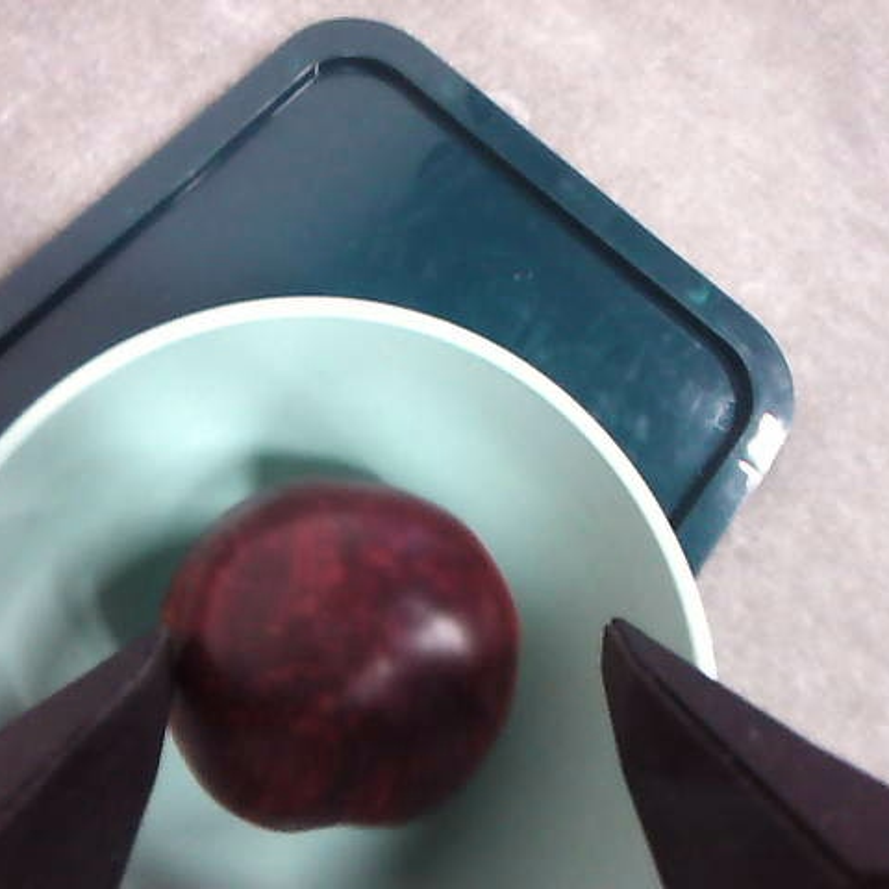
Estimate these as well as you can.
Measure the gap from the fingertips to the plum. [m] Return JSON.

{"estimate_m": 0.009}

